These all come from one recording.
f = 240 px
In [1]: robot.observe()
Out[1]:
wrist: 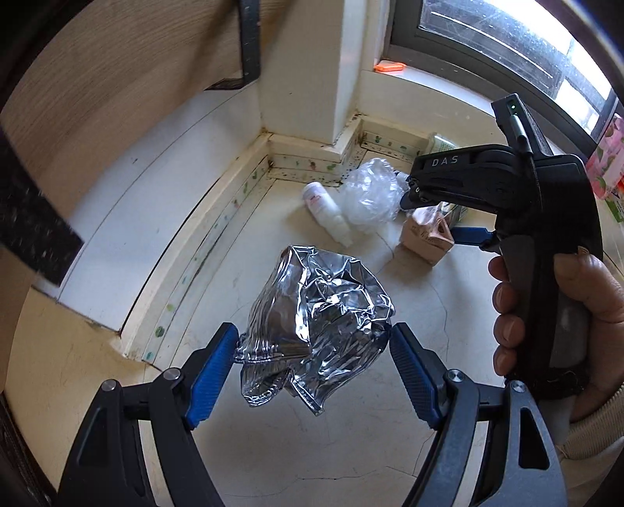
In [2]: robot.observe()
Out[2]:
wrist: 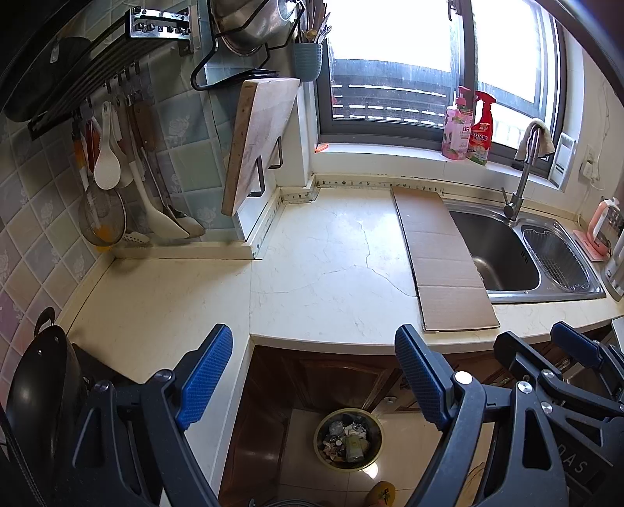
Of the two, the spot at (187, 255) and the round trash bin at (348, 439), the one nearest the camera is the spot at (187, 255).
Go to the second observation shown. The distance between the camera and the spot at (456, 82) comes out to 555 millimetres.
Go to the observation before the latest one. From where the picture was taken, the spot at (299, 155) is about 261 millimetres away.
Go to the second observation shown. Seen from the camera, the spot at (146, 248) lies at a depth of 545 millimetres.
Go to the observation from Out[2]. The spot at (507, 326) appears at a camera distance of 341 millimetres.
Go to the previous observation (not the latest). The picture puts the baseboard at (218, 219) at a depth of 221 millimetres.
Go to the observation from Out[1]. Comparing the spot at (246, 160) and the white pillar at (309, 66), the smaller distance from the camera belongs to the white pillar at (309, 66).
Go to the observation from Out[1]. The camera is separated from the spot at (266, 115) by 236 millimetres.
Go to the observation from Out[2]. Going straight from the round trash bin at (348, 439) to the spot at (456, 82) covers 1402 millimetres.
